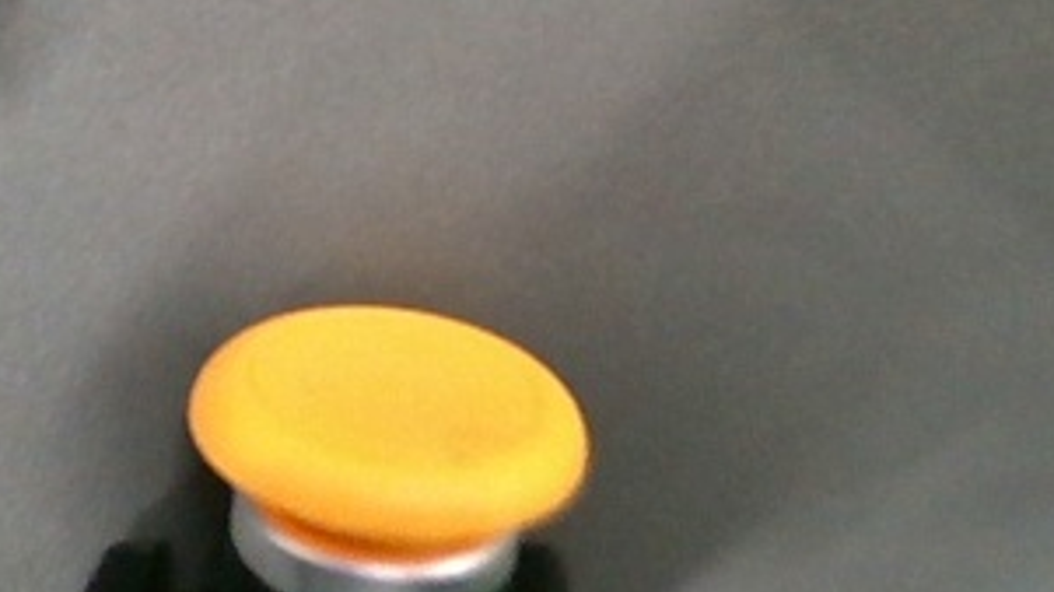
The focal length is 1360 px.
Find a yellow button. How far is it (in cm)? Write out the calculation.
Pixel: (407, 436)
Edge pixels: (194, 430), (586, 430)
Span in pixels = 586 - 194 = 392 px
True span ≈ 3.9 cm
Depth = focal length * true span / span in pixels = 1360 * 3.9 / 392 = 13.5 cm
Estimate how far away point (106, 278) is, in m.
0.149
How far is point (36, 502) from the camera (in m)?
0.155
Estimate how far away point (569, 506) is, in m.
0.160
